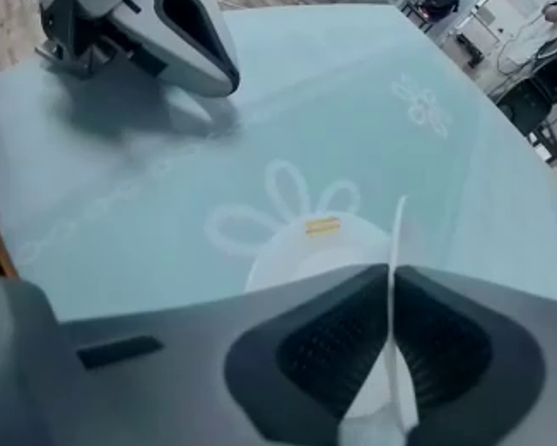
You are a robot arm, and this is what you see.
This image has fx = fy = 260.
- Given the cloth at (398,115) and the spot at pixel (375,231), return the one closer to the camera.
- the spot at pixel (375,231)
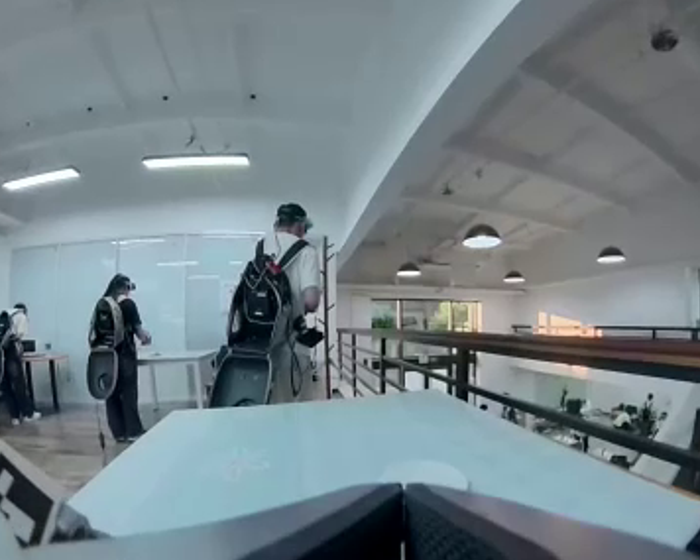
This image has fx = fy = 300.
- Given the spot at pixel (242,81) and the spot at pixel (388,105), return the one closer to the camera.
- the spot at pixel (388,105)
